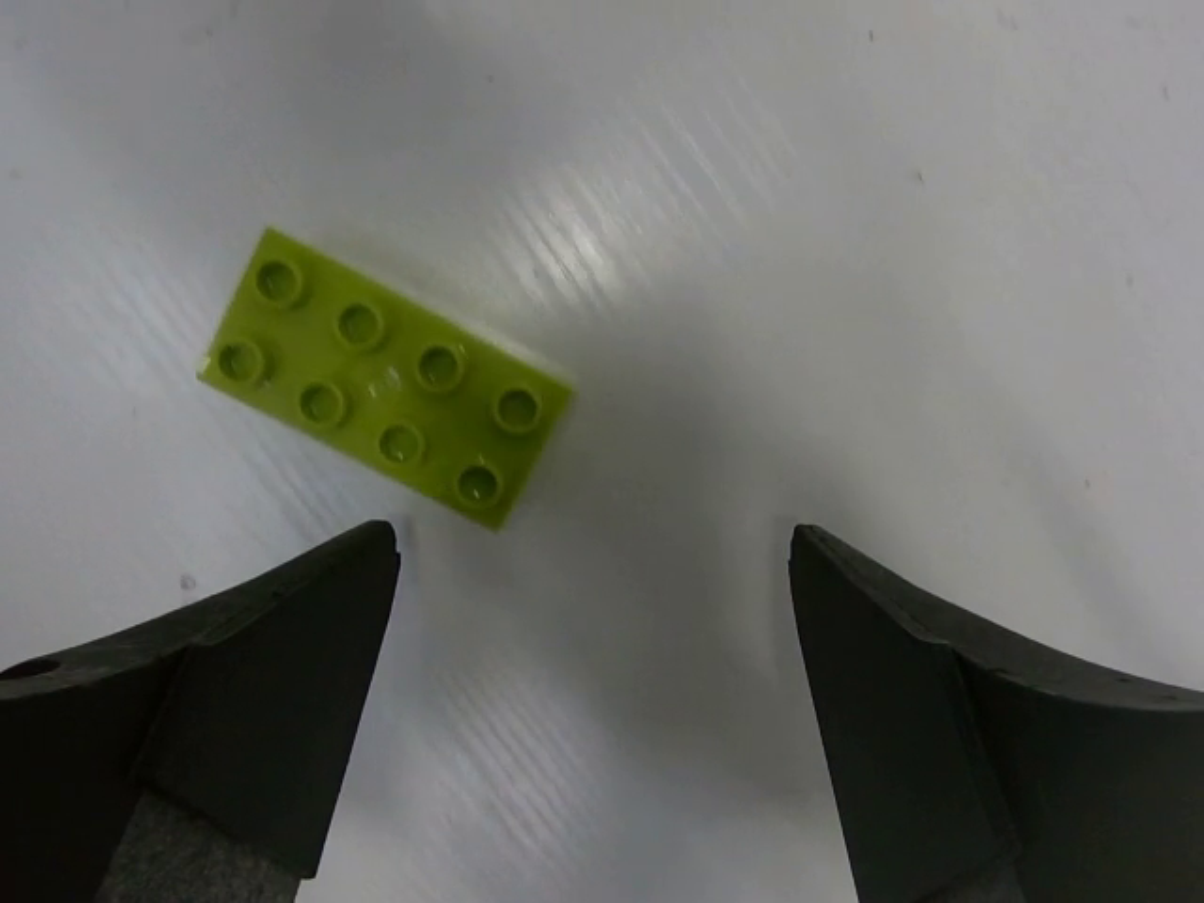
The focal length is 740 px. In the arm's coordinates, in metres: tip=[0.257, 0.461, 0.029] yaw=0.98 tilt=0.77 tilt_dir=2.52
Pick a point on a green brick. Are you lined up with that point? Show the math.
Green brick: at (324, 348)
Spot straight below the gripper: (590, 528)
Gap right in the picture ≈ -0.048 m
Gap up in the picture ≈ 0.038 m
Picture right, in the arm's axes = (cos(yaw), sin(yaw)) = (cos(0.98), sin(0.98)) = (0.557, 0.830)
Picture up, in the arm's axes = (-sin(yaw), cos(yaw)) = (-0.830, 0.557)
Move = gap right · picture right + gap up · picture up = -0.048 · (0.557, 0.830) + 0.038 · (-0.830, 0.557) = (-0.058, -0.019) m
Goal = tip + move = (0.257, 0.461) + (-0.058, -0.019) = (0.199, 0.442) m
Distance to move = √((-0.058)² + (-0.019)²) = 0.061 m
Lined up (within 0.02 m)? 0.061 ≥ 0.02, so no
